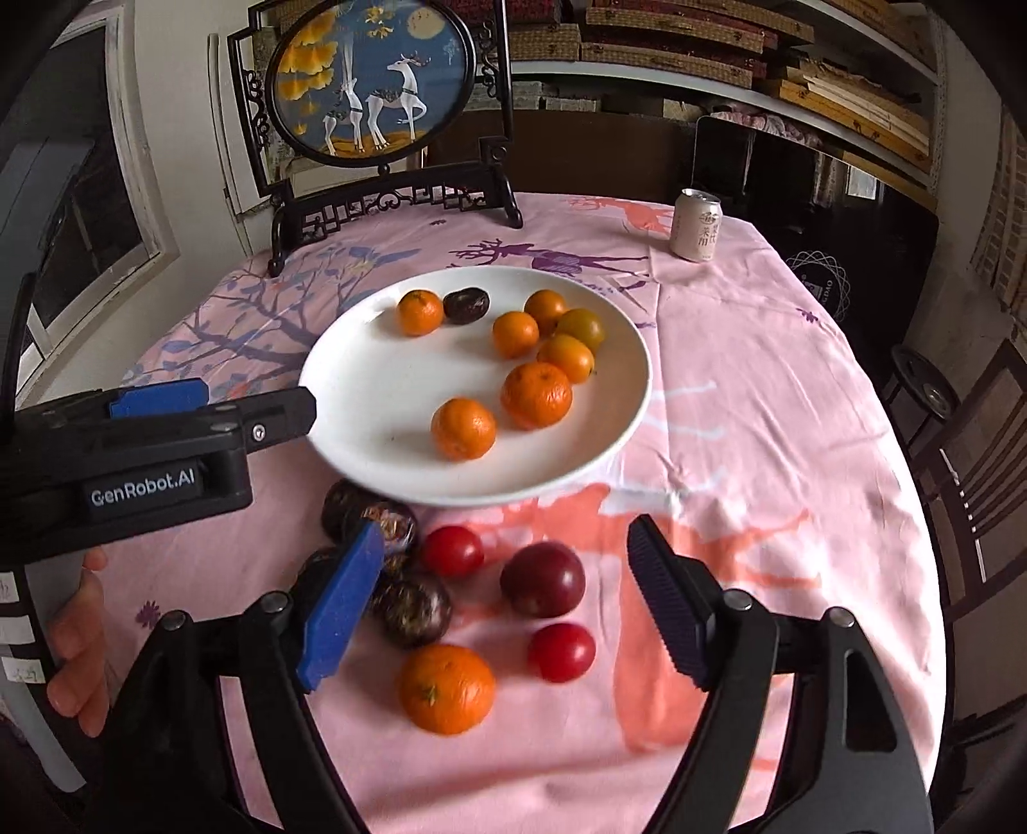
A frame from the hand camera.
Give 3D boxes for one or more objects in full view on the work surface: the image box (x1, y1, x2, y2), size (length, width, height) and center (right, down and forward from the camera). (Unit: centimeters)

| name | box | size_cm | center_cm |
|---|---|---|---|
| red cherry tomato | [420, 525, 485, 578] | [3.1, 2.3, 2.3] | [-3.0, 7.2, 19.4] |

